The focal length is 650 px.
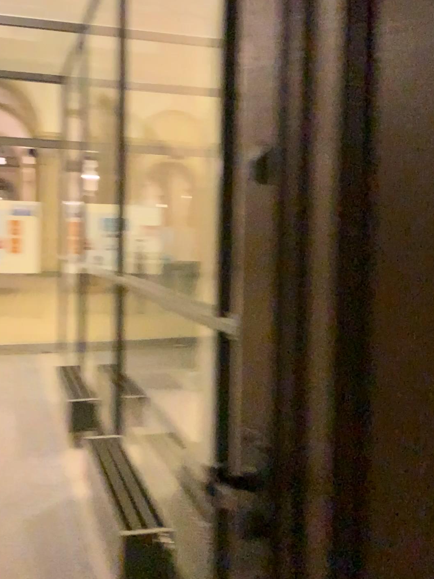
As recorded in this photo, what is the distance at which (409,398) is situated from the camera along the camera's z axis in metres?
0.64

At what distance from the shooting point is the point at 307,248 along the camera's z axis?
2.62ft

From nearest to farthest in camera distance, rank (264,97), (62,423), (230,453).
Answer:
(264,97) < (230,453) < (62,423)

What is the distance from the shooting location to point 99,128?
12.7ft

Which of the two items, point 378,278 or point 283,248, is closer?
point 378,278

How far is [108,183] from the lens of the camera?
3.83 meters

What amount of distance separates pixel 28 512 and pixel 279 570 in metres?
2.64

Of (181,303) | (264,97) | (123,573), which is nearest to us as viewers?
(264,97)

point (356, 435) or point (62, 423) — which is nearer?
point (356, 435)

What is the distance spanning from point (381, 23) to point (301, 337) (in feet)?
1.21

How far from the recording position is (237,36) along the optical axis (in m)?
0.95

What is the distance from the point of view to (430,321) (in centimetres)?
62

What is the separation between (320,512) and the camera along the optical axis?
780mm

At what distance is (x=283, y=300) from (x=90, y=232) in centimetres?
328

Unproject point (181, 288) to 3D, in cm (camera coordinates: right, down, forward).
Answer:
(-13, -1, 248)

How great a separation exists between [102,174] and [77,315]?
0.89 m

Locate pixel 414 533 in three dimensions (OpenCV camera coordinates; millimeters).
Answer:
(189, 232, 646)

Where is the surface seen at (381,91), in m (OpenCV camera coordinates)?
(0.17, -0.20, 0.66)

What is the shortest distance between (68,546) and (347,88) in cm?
270

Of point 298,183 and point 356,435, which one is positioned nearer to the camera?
point 356,435

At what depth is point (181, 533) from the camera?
2.68 meters

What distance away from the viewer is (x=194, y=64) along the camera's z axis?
3.29 meters

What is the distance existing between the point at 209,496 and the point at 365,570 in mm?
257
